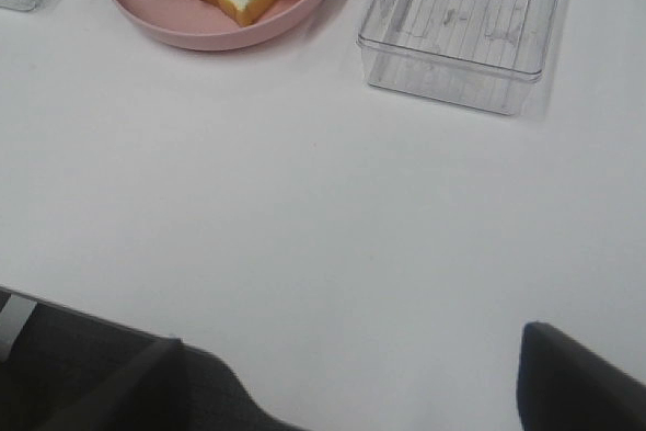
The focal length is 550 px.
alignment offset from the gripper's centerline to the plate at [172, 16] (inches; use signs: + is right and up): -5.4, +2.8
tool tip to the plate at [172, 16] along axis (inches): 15.9
